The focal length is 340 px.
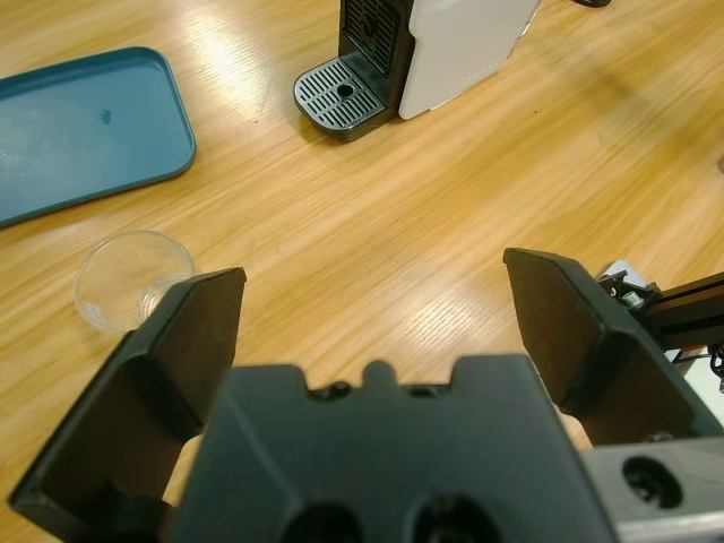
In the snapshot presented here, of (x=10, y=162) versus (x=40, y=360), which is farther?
(x=10, y=162)

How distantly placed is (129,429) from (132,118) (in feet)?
1.281

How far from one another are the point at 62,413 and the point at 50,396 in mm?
18

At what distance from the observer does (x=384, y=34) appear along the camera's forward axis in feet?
0.994

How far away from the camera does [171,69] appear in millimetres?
353

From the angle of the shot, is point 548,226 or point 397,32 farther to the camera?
point 548,226

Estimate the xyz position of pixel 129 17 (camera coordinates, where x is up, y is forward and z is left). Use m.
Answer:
(0.322, 0.378, 0.280)

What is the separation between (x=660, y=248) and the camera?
0.392 m

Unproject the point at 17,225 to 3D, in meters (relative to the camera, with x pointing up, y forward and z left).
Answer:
(0.061, 0.294, 0.318)

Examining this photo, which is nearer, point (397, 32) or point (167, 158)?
point (397, 32)

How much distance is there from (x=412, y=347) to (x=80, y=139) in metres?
0.383

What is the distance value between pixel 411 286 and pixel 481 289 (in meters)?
0.074

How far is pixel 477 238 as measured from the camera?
361 millimetres

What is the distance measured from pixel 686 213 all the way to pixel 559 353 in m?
0.491

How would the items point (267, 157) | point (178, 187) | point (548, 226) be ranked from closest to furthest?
point (178, 187), point (267, 157), point (548, 226)

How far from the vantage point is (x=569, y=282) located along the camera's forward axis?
85 mm

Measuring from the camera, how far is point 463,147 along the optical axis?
39.3 centimetres

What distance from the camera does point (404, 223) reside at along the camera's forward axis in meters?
0.353

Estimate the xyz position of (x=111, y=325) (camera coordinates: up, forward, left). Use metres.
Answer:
(-0.027, 0.280, 0.216)

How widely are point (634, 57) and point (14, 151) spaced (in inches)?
31.14

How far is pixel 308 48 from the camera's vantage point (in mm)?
401

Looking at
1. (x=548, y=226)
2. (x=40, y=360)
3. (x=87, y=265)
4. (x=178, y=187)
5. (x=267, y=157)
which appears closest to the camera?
(x=40, y=360)

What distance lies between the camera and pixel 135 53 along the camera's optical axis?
35.5cm
